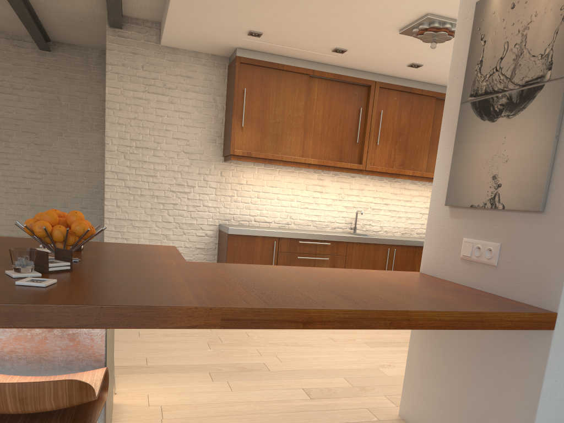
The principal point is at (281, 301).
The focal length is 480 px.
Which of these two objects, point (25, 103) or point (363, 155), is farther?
point (25, 103)

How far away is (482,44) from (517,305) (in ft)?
4.31

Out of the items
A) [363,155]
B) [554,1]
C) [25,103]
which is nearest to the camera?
[554,1]

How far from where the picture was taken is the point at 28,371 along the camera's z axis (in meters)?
1.70

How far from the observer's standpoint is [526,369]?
6.84ft

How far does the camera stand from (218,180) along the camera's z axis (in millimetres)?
5793

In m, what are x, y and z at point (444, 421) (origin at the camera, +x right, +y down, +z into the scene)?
(0.88, 0.65, 2.61)

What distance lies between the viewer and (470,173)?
2.42 meters

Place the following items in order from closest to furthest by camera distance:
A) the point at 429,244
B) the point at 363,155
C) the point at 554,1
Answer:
the point at 554,1 < the point at 429,244 < the point at 363,155

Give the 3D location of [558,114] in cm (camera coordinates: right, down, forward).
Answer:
(111, -75, 192)

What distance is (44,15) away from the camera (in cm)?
536

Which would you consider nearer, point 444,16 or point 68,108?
point 444,16

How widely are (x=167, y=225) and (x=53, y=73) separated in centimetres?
277

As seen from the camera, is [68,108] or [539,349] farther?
[68,108]

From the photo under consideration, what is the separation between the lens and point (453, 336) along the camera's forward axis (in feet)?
8.39

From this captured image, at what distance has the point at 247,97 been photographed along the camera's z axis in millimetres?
5272

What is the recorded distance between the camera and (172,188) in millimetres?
5656

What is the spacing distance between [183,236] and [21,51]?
10.8ft

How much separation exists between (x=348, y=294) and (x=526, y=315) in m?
0.70

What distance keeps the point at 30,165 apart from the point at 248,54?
136 inches

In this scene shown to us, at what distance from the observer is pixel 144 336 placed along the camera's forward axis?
4.19m

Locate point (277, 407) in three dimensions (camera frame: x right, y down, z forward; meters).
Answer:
(-0.03, 0.66, 3.00)

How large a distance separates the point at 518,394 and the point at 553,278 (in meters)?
0.53
